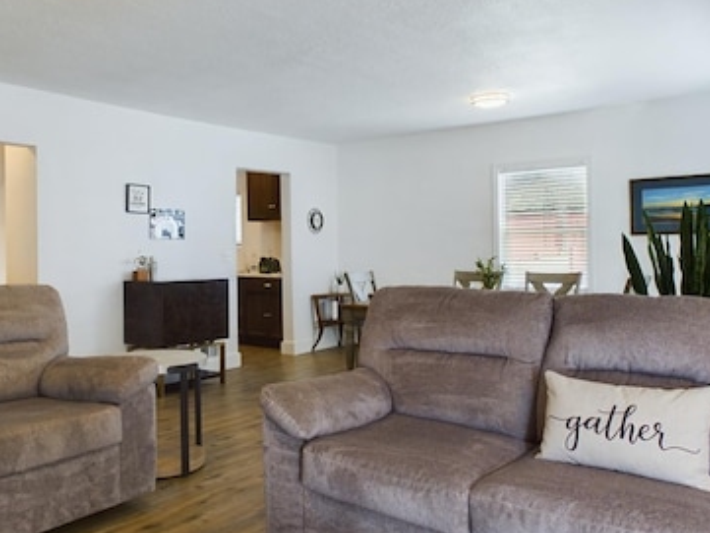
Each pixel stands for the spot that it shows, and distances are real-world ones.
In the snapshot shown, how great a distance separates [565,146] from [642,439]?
4.92 meters

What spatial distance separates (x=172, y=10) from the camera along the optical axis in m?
3.29

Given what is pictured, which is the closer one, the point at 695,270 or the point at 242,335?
the point at 695,270

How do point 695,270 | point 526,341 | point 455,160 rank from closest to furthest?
point 526,341 < point 695,270 < point 455,160

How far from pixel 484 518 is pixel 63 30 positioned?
125 inches

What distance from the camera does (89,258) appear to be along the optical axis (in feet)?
17.3

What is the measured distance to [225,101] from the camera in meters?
5.42

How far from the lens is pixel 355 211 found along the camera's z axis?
8171mm

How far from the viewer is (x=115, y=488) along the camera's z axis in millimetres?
2954

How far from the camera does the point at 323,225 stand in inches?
317

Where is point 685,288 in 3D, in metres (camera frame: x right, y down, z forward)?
(1.51, 0.08, 3.45)

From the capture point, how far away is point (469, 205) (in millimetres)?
7394

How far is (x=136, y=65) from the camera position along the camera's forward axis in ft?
13.9

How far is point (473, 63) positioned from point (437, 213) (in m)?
3.04

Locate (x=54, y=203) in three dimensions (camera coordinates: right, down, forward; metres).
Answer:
(-2.36, -0.49, 4.94)

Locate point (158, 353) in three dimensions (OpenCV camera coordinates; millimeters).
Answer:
(-1255, 548, 4186)

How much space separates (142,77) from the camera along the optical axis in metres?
4.55

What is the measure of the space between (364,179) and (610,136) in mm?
2695

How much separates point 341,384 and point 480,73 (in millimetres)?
2959

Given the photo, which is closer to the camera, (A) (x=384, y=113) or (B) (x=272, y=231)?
(A) (x=384, y=113)

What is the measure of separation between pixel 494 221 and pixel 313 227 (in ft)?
6.60

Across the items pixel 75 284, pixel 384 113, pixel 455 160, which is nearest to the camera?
pixel 75 284

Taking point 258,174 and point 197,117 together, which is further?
point 258,174
